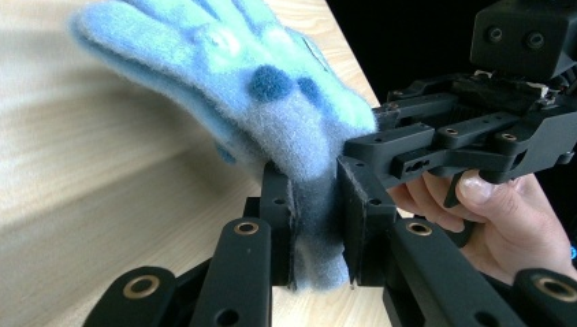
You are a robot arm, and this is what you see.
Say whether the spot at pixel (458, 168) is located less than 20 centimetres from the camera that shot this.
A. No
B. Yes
B.
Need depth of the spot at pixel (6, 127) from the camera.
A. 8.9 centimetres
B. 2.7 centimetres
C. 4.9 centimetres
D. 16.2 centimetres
A.
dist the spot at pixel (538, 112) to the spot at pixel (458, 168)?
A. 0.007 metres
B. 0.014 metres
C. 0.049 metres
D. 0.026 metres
C.
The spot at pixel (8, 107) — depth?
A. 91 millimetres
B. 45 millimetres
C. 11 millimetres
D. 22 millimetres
A.
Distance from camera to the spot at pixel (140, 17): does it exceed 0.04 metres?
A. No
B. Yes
B.
